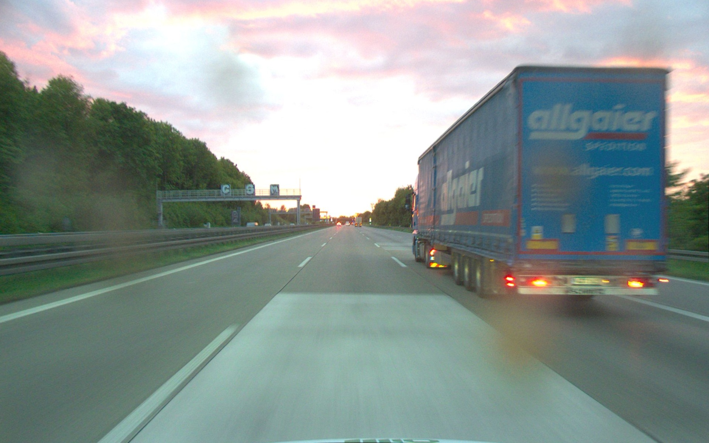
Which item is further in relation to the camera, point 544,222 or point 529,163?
point 529,163

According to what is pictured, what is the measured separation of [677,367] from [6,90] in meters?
73.6

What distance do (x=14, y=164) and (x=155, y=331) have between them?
65145 mm

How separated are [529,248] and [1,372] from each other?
6.88 m

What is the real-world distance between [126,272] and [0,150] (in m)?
63.3

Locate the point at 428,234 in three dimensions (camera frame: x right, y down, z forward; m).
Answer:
(2.33, 0.56, 20.47)

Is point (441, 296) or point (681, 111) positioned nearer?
point (681, 111)

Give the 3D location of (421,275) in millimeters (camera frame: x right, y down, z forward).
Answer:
(1795, 1605, 17380)

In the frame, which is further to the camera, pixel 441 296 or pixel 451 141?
pixel 451 141

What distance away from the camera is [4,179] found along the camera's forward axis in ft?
218

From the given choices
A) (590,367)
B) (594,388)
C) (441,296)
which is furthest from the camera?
(441,296)

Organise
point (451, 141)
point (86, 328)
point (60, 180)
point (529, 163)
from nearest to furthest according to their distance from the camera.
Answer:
point (86, 328), point (529, 163), point (451, 141), point (60, 180)

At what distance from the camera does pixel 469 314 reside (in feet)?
32.5

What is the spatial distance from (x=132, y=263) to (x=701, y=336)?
16.0m

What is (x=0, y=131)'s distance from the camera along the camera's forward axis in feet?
220

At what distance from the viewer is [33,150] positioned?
79.3 m

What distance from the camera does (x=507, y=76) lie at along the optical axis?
1049 centimetres

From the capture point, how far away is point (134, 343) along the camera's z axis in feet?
24.0

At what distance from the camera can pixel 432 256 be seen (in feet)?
66.7

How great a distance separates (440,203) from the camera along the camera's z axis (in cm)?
1796

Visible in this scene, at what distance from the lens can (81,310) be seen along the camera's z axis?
9.99 metres

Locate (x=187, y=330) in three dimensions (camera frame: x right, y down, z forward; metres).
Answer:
(-2.38, 1.48, 8.19)

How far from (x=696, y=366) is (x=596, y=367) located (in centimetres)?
114
